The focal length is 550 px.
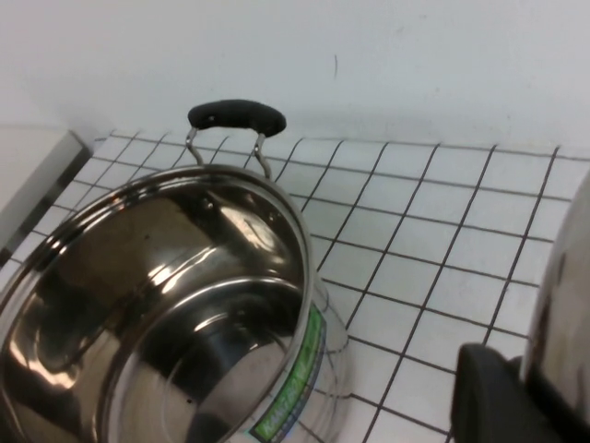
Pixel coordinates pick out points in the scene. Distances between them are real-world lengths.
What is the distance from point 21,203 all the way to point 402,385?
0.482 m

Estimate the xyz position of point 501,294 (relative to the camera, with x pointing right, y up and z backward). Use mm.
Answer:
(143, -45, -372)

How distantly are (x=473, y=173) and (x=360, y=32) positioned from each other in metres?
0.140

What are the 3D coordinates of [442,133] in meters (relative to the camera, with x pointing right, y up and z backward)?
(0.127, 0.077, -0.454)

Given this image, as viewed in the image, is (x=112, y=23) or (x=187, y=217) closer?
(x=187, y=217)

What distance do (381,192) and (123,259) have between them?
0.690 feet

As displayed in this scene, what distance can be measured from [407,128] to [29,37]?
1.296 ft

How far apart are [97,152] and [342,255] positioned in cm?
32.9

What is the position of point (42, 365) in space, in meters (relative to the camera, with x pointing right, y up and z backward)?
(-0.162, -0.091, -0.371)

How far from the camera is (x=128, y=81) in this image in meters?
0.570

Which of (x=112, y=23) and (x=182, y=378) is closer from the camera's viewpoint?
(x=182, y=378)

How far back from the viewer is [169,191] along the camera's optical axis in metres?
0.387

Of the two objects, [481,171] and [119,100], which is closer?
[481,171]

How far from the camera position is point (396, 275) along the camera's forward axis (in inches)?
15.94

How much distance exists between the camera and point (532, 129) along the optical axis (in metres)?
0.417

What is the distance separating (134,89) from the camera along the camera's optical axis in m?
0.576

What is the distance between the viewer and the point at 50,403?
1.189 ft

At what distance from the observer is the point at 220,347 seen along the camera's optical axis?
0.409 m

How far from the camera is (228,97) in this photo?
526 mm

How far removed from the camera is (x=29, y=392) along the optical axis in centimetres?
35.5

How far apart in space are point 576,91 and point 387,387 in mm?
233
